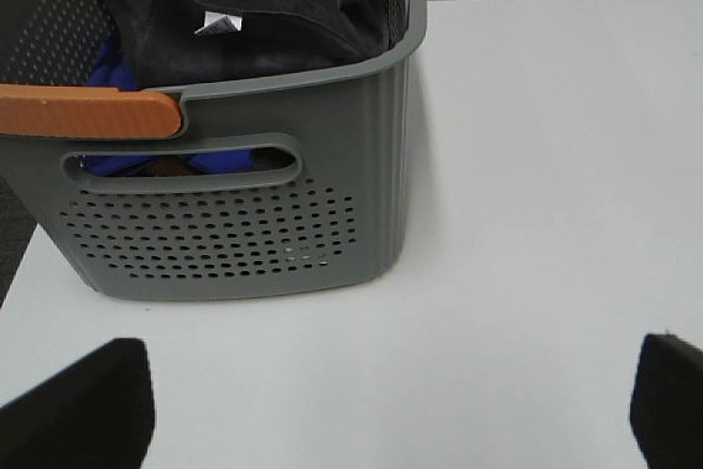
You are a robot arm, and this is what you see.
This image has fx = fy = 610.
From the hand's current position, the orange handle at (87, 111) is to the left.
To center the dark charcoal towel at (241, 12) on the tool axis, the gripper moves 10 centimetres left and 5 centimetres up.
In this image, the depth of the grey perforated basket at (224, 228) is roughly 36 centimetres.
Measured against the claw, the grey perforated basket at (224, 228) lies left.
The dark charcoal towel at (241, 12) sits 44 centimetres from the camera.
To be level with the orange handle at (87, 111), the gripper must still advance 18 centimetres.
